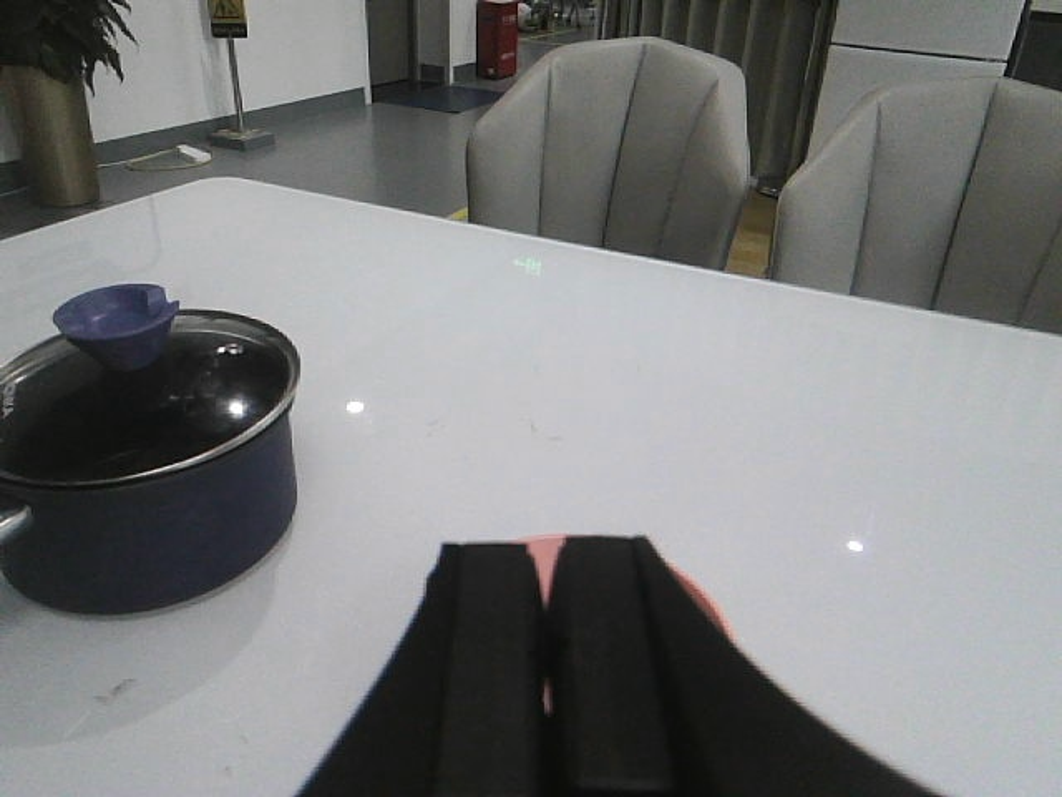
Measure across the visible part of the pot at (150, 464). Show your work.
Actual span ≈ 16.7 cm
Edges: (149, 286), (149, 608)
Span in pixels = 608 - 286 = 322 px
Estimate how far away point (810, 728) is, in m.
0.06
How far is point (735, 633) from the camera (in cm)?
42.0
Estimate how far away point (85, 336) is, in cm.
39.9
